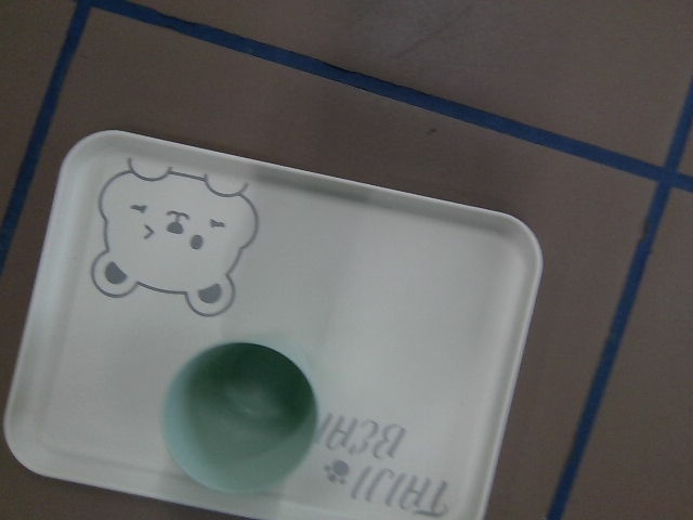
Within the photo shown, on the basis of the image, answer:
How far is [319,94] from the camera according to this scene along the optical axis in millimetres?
326

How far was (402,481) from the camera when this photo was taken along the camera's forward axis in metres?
0.327

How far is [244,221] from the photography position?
0.324 meters

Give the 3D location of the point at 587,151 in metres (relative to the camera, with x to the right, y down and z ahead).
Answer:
(0.158, -0.071, 0.329)

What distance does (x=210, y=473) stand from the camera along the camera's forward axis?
0.254 metres

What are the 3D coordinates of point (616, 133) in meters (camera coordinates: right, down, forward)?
(0.177, -0.082, 0.330)

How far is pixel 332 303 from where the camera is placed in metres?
0.326

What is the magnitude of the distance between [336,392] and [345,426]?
2.3 centimetres

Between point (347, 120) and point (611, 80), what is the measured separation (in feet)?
0.579

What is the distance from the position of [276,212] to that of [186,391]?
4.80 inches

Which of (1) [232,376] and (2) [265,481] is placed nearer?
(2) [265,481]

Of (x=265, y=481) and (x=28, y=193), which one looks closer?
(x=265, y=481)

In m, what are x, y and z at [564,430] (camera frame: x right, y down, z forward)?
(0.143, 0.114, 0.330)

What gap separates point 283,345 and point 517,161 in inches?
7.65

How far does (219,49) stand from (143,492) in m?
0.288

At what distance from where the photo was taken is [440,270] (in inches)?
12.85

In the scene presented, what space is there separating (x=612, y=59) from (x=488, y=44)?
82mm

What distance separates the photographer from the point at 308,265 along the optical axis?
325 mm

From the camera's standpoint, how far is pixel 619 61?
329mm

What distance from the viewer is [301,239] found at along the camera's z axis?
12.79 inches
